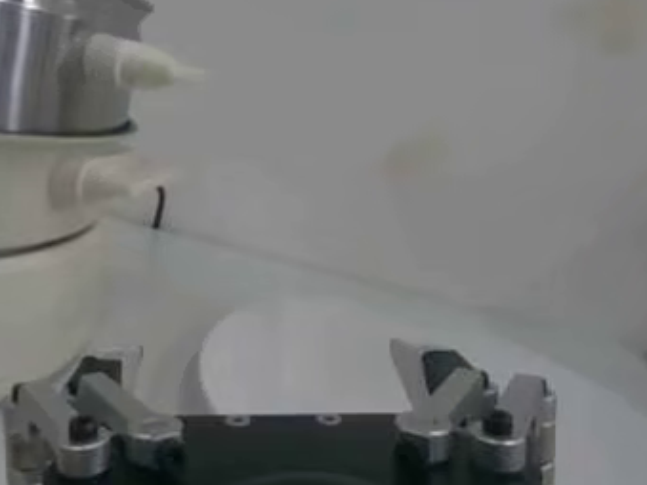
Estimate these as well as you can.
How long would a straight line from the spot at pixel (560, 249) to the spot at pixel (626, 243) be, in inches? Round it.
3 inches
Which one's nearer, the spot at pixel (626, 243) or the spot at pixel (35, 115)?
the spot at pixel (35, 115)
Measure the spot at pixel (298, 222) to the spot at pixel (560, 270), straight line. (in inches) Round it.
11 inches
